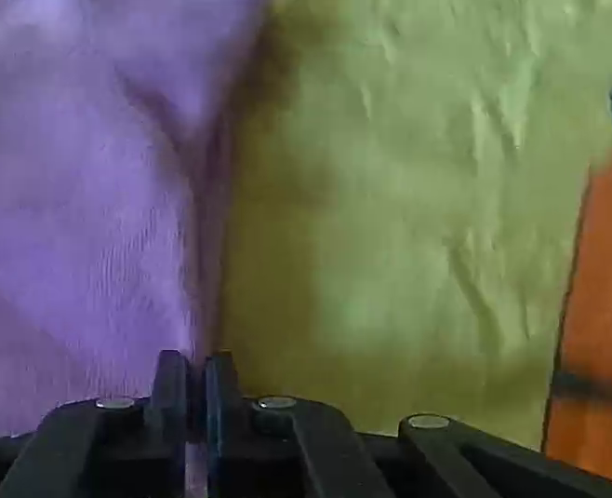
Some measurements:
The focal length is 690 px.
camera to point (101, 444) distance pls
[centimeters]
9 cm
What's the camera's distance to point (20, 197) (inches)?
8 in
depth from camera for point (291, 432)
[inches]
4 in
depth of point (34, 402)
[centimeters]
16 cm
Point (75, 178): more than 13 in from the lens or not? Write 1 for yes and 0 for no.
0
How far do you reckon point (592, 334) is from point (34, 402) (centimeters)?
14 cm
